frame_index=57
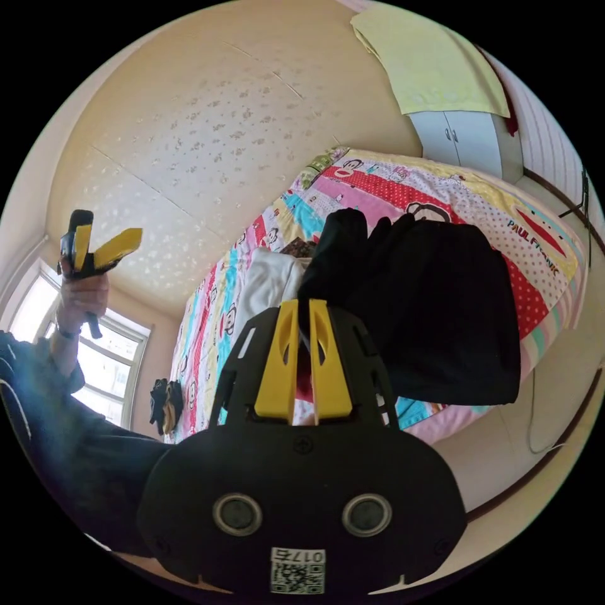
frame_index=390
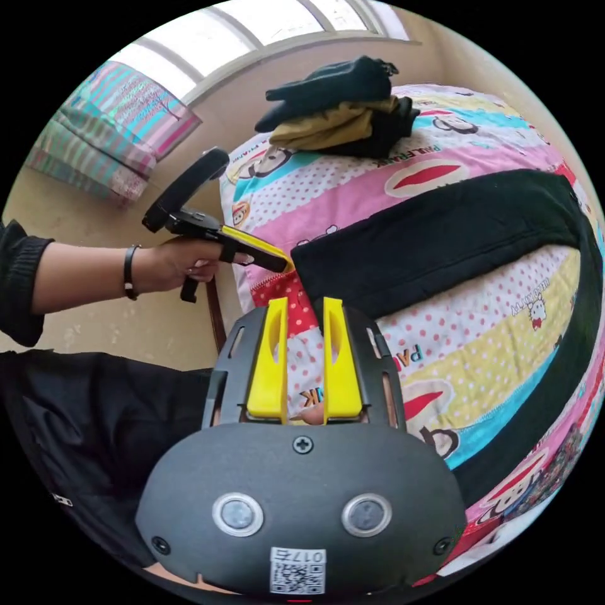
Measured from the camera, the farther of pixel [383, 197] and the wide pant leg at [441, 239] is pixel [383, 197].
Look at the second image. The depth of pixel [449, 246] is 22 cm.
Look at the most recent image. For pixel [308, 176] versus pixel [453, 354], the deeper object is pixel [308, 176].
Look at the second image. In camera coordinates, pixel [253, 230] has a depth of 38 cm.
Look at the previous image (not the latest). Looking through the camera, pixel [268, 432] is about 5 cm away.
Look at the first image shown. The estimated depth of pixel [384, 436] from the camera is 5 cm.
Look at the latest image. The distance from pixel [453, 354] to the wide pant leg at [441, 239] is 19 cm.
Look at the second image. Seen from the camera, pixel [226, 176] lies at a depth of 48 cm.
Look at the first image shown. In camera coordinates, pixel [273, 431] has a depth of 5 cm.
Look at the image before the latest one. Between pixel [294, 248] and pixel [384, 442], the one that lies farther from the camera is pixel [294, 248].
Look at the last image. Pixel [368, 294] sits 26 cm from the camera.
